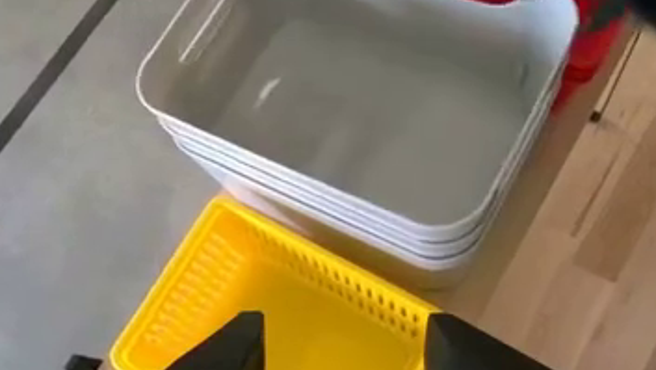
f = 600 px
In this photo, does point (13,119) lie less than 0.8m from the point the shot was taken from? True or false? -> False
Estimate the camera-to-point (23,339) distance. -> Roughly 1.495m from the viewpoint.
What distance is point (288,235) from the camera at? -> Depth: 0.339m.
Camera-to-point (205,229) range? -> Looks like 0.358m.
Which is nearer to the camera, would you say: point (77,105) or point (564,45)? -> Point (564,45), by the look of it.
